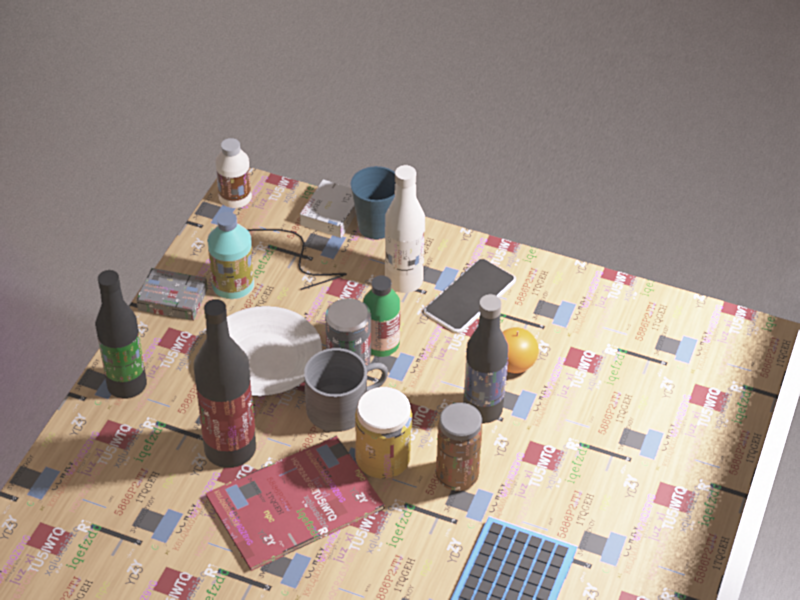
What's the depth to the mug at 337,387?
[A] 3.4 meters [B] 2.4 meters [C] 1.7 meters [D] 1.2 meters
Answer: B
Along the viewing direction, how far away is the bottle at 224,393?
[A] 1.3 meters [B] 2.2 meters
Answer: B
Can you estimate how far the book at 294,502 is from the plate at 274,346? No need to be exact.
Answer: 0.3 meters.
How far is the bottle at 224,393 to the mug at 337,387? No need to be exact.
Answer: 0.3 meters.
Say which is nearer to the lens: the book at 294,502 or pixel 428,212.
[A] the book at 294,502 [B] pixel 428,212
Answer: A
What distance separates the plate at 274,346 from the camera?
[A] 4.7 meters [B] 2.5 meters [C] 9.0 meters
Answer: B
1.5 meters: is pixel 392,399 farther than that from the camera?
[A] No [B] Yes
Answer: B
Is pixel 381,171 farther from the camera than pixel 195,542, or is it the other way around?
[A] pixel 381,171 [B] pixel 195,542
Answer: A
